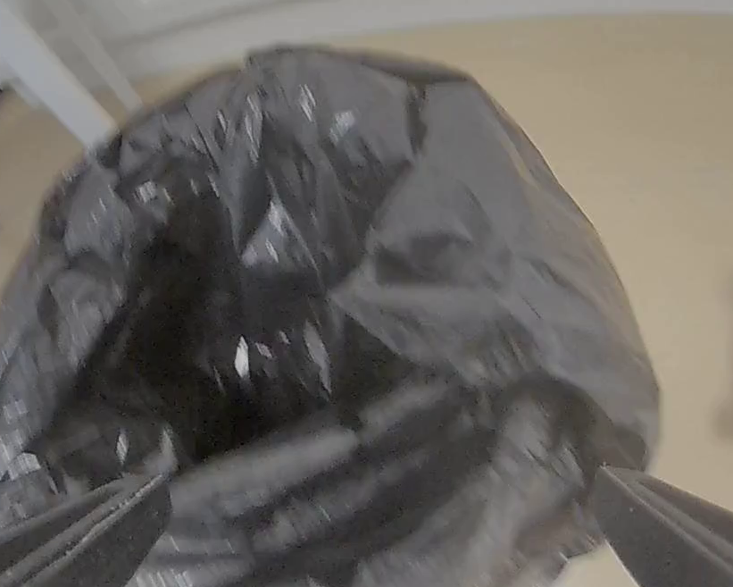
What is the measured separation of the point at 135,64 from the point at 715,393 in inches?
34.72

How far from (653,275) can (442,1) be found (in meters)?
0.417

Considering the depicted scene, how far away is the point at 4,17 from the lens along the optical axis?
21.4 cm

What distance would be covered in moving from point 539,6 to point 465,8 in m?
0.095

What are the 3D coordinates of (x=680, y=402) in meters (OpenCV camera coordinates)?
(0.235, 0.086, 0.304)

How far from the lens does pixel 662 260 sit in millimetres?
349

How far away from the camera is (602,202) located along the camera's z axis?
38.7 cm

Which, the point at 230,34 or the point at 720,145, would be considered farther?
the point at 230,34

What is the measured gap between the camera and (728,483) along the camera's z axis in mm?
270

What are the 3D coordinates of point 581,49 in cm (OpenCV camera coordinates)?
(25.5, -28.3, 46.7)

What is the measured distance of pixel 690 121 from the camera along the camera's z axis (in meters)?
0.391

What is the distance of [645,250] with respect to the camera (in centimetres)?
35.8

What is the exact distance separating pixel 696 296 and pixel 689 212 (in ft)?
0.271

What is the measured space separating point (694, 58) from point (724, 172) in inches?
6.71

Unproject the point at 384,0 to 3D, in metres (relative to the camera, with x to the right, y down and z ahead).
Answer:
(0.023, -0.372, 0.521)

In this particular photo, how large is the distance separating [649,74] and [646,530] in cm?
52.5

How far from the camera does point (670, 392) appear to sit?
12.18 inches

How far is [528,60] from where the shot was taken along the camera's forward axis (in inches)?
18.96

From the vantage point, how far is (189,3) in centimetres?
54.2

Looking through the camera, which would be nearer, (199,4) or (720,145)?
(720,145)
